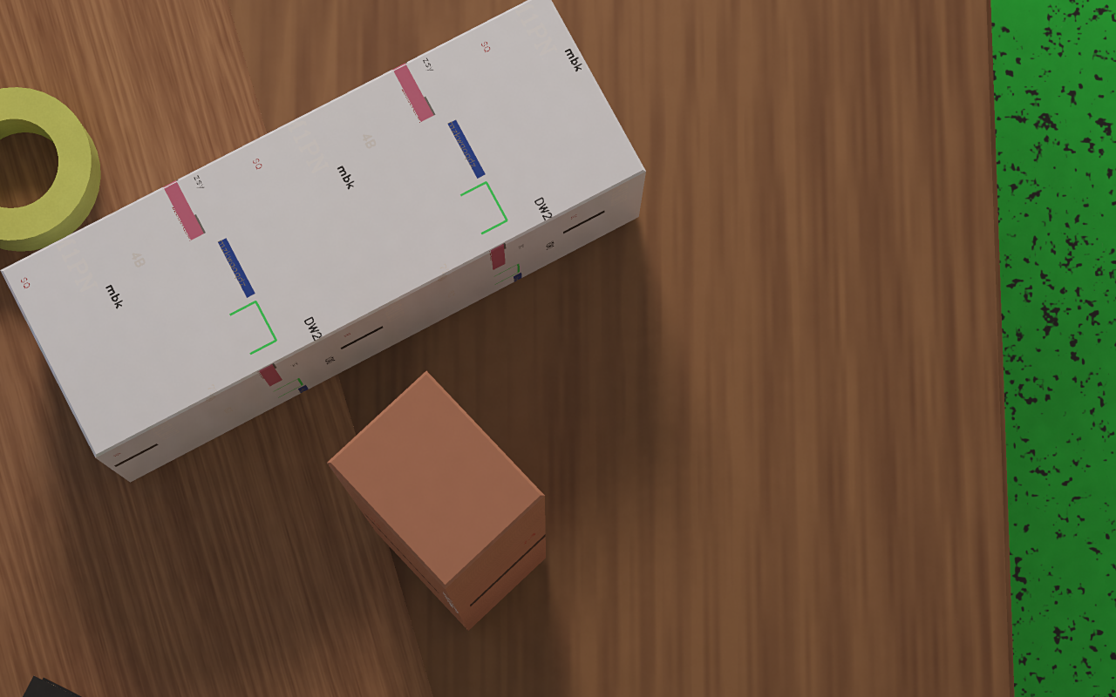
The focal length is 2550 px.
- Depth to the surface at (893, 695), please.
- 87.7 centimetres
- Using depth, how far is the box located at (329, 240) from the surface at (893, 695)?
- 24.9 centimetres
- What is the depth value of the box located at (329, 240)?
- 83.1 centimetres
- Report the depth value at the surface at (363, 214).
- 83.2 centimetres
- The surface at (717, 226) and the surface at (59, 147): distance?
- 23.2 centimetres
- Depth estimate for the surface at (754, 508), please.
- 88.8 centimetres
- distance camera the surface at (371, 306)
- 82.7 centimetres
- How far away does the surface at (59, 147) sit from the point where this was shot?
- 88.9 centimetres
